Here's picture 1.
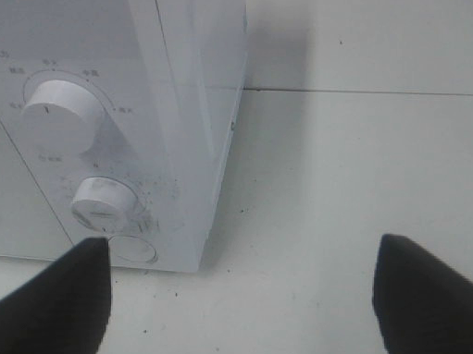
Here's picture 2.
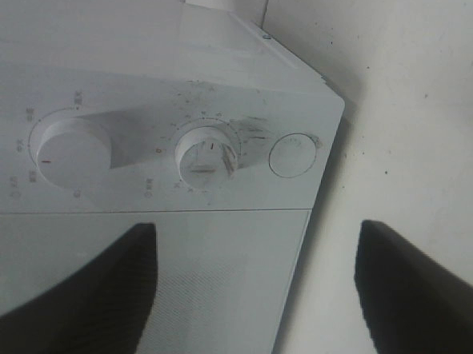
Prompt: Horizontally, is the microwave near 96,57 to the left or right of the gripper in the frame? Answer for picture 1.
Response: left

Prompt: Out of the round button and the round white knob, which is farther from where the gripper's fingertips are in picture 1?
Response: the round button

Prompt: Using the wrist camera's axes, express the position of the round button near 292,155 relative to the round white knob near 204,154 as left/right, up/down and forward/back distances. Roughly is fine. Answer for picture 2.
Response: 2 inches right, then 0 inches down, then 1 inch forward

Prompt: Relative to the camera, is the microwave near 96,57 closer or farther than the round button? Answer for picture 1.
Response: closer

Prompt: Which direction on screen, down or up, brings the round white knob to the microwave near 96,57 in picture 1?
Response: up

